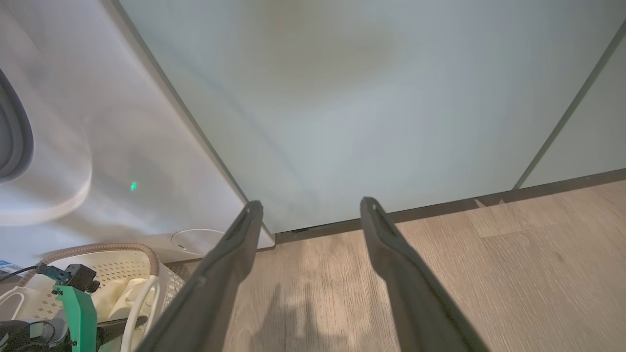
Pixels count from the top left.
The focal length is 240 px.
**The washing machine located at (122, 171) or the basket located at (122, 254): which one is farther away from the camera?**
The basket.

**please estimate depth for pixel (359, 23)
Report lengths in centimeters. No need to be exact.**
Around 18 cm.

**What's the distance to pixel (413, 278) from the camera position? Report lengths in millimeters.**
Around 70 mm.

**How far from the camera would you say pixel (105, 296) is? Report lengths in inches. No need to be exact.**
Around 16 in.

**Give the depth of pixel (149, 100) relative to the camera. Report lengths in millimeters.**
Around 210 mm.

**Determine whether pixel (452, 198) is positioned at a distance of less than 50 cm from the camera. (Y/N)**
Y.

